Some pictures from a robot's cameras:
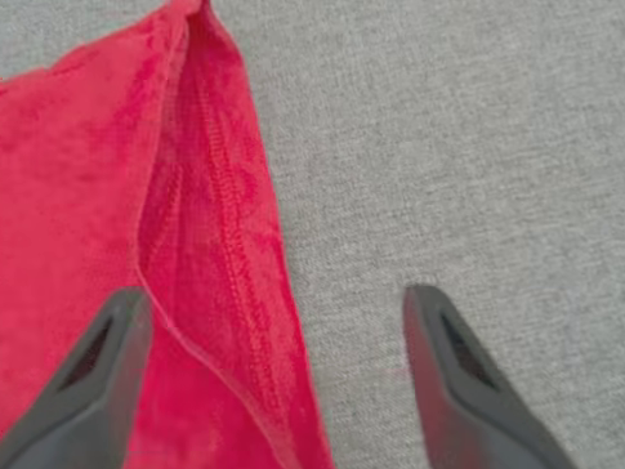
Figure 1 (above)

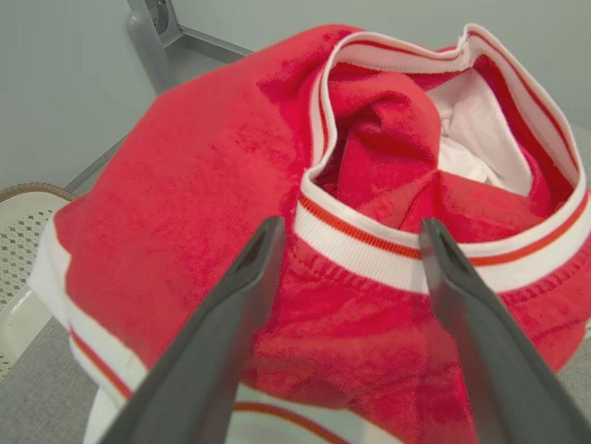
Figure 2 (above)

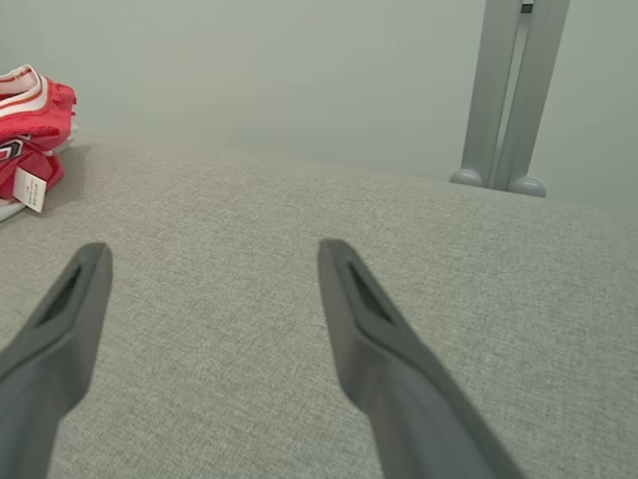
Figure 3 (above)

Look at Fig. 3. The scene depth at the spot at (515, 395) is 243 mm.
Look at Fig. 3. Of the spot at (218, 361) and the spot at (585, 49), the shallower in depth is the spot at (218, 361).
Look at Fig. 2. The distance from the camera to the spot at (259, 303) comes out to 84 mm.
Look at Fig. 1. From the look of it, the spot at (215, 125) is 199 mm from the camera.
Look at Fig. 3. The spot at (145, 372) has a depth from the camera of 244 mm.
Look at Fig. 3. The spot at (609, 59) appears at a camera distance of 601 mm.
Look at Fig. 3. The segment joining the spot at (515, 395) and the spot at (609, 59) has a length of 488 mm.
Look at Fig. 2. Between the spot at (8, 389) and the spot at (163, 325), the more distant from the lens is the spot at (8, 389).
